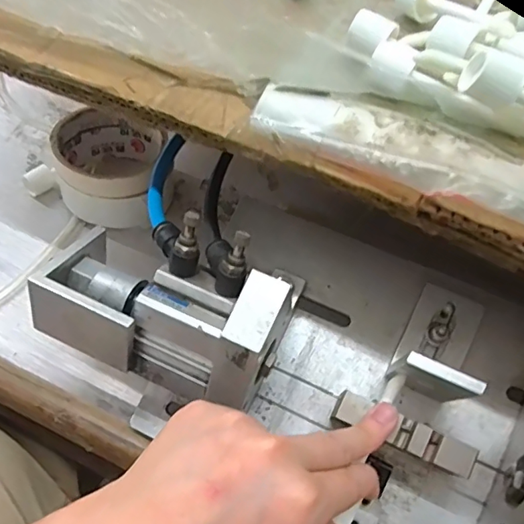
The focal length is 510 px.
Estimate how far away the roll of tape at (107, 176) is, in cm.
38.6
